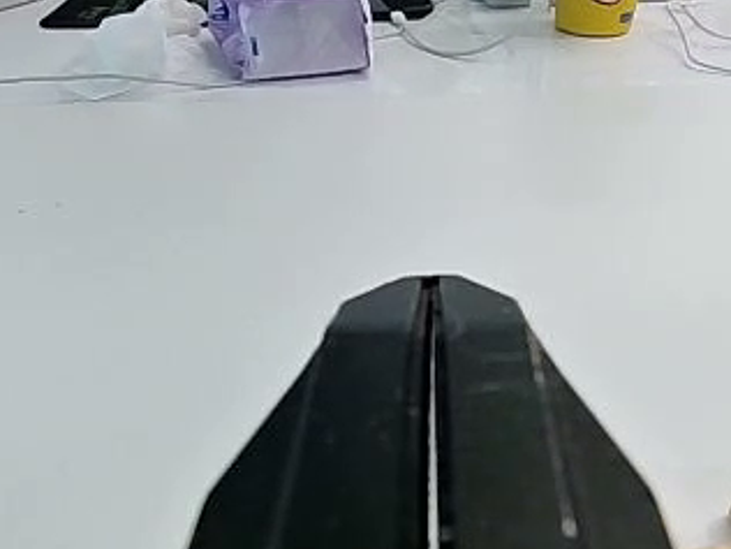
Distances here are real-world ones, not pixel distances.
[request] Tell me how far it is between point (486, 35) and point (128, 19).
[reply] approx 28.6 centimeters
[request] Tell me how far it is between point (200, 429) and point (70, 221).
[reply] approx 16.5 centimeters
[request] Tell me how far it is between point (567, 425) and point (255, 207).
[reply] approx 30.6 centimeters
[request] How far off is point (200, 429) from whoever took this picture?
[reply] It's roughly 23.8 centimeters from the lens.
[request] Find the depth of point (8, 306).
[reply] 29.8 centimeters.
